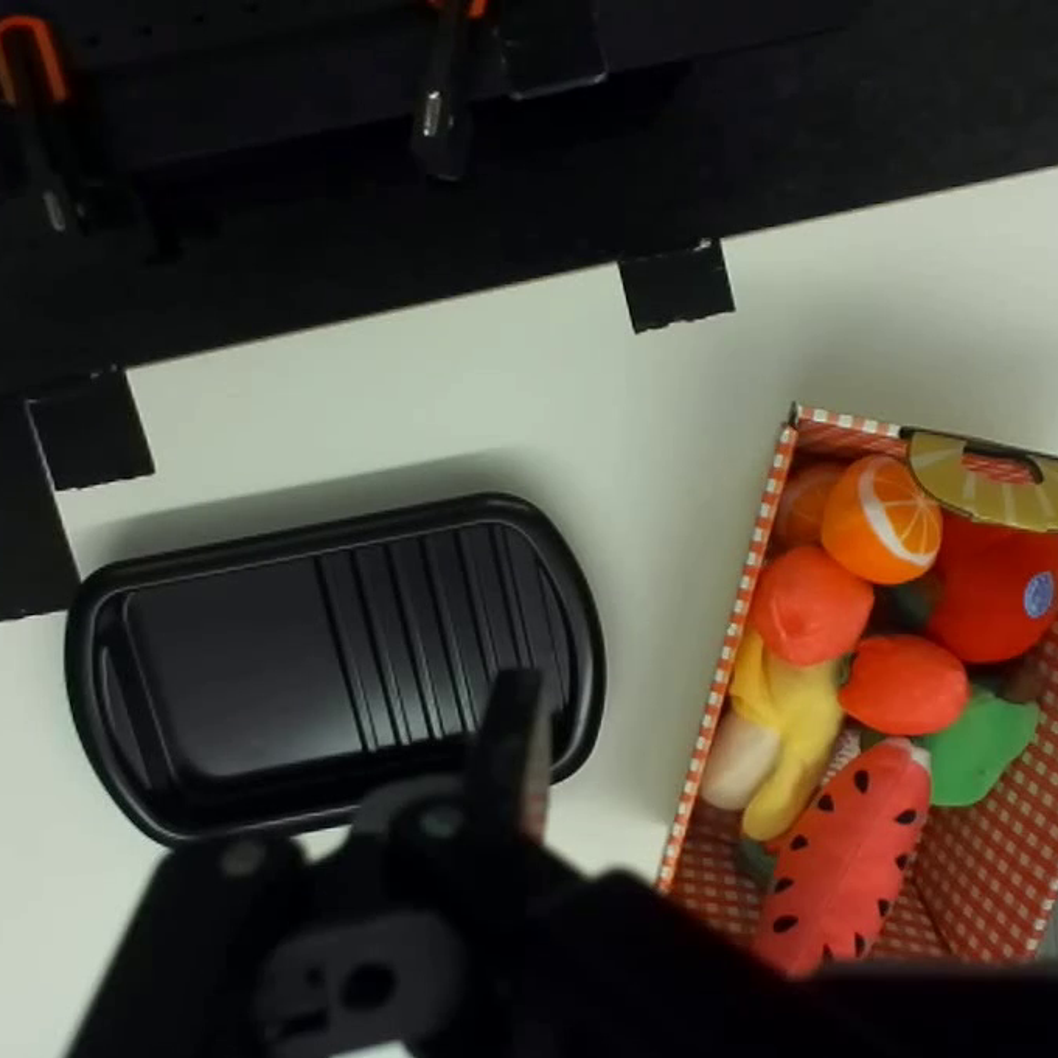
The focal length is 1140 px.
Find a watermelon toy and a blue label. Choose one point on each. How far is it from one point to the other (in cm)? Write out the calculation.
Watermelon toy: at (849, 849), depth ≈ 51.1 cm
Blue label: at (1041, 580), depth ≈ 48.9 cm
Gap in the image plane ≈ 14.4 cm
Depth gap = 51.1 - 48.9 = 2.2 cm
Distance = sqrt(gap in the image plane^2 + depth gap^2) = sqrt(14.4^2 + 2.2^2) = 14.6 cm
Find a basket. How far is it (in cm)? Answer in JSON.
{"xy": [993, 856], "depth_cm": 55.5}
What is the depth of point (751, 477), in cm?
56.3
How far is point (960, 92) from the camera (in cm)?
121.8
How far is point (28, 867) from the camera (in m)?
0.606
